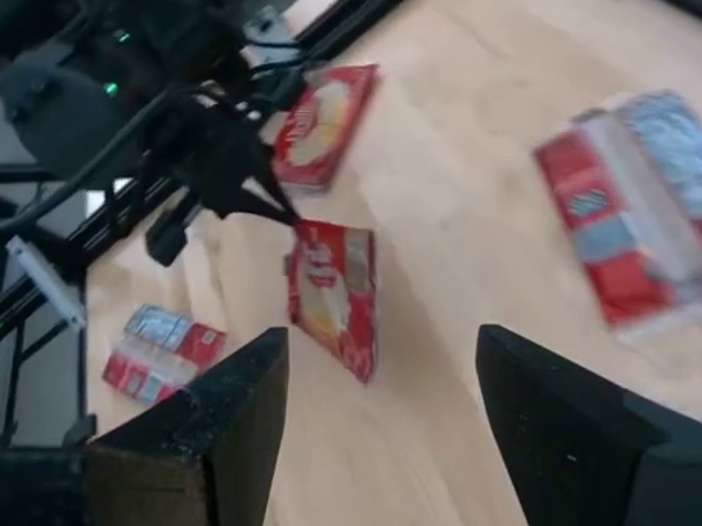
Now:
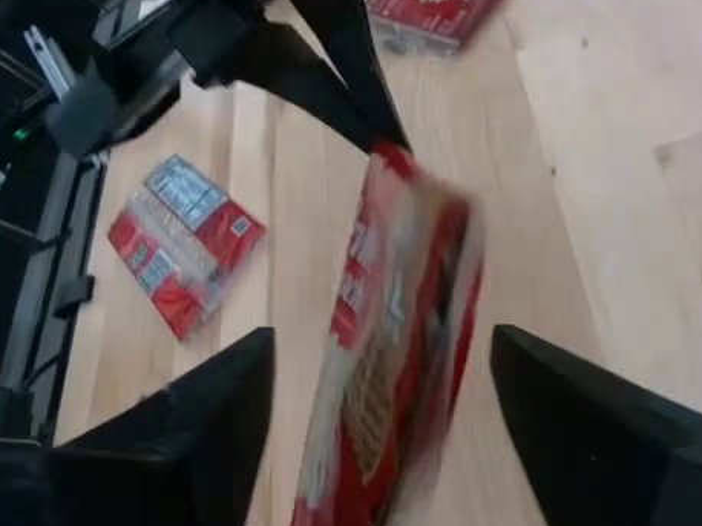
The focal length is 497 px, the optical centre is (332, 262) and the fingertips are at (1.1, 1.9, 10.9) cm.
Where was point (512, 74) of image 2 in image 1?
[358, 200]
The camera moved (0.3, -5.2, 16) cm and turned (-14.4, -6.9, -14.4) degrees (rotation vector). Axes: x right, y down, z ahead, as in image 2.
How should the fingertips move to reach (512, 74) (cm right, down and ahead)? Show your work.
In image 1: (358, 200)
Lens distortion: small
With the camera's turn undone = (358, 200) rotated by (14.4, 6.9, 14.4) degrees = (454, 83)
Shift in x = 454 - 512 = -58 px
Pixels from centre = 454 - 332 = 122 px
Depth = (focal length * move right - pixels from centre * move ahead) / shift = (497 * 0.3 - 122 * 16) / (-58) = (149.1 - 1952) / (-58) = -1802.9 / (-58) = 31.1 cm
Right of the camera = (x - centre x) * depth / focal length = (512 - 332) * 31.1 / 497 = 11.3 cm
Down from the camera = (y - centre y) * depth / focal length = (74 - 262) * 31.1 / 497 = -11.8 cm
Offset = (right, down, depth) - fingertips = (11.3, -11.8, 31.1) - (1.1, 1.9, 10.9) = (10.2, -13.7, 20.2) cm
Between the fingers? no
